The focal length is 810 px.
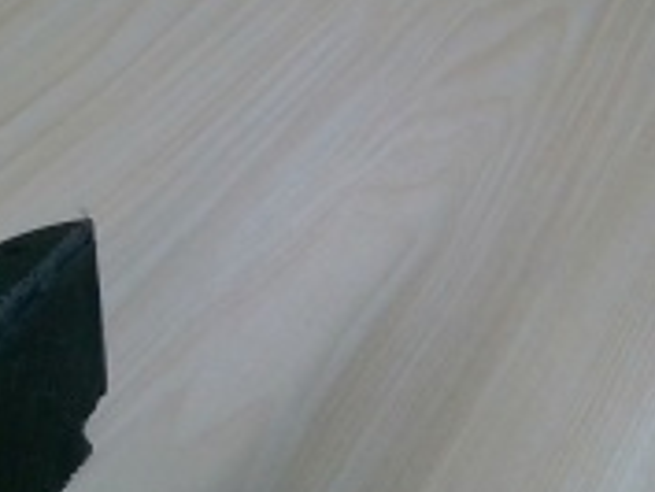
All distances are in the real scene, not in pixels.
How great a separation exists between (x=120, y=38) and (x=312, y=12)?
73 millimetres

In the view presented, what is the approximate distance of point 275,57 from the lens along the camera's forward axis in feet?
0.971

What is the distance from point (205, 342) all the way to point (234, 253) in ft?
0.102

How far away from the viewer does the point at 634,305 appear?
0.832 feet

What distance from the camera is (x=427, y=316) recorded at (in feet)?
0.813

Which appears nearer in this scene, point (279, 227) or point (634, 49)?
point (279, 227)

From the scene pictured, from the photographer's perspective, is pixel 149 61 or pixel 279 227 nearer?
pixel 279 227

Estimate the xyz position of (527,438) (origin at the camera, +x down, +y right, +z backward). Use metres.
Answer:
(0.055, 0.057, -0.231)

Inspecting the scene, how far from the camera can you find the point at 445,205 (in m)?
0.268

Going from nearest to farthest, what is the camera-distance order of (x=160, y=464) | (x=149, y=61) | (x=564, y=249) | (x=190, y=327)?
1. (x=160, y=464)
2. (x=190, y=327)
3. (x=564, y=249)
4. (x=149, y=61)

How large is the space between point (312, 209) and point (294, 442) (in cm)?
7.7

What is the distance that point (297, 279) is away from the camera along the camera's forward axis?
25.1cm

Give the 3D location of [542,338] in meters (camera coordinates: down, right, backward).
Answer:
(0.028, 0.066, -0.246)

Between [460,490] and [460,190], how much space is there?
0.099 meters

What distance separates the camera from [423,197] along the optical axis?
0.883 feet

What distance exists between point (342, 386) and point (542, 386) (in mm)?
59

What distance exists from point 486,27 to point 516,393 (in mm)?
149

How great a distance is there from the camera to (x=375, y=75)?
294 mm

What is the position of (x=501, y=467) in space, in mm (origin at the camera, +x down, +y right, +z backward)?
(62, 49, -226)

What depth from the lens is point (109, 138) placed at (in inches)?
10.74

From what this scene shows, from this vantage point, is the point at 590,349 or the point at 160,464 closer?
the point at 160,464

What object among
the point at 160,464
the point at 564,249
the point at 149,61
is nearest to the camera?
the point at 160,464

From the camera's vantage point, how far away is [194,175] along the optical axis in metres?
0.268
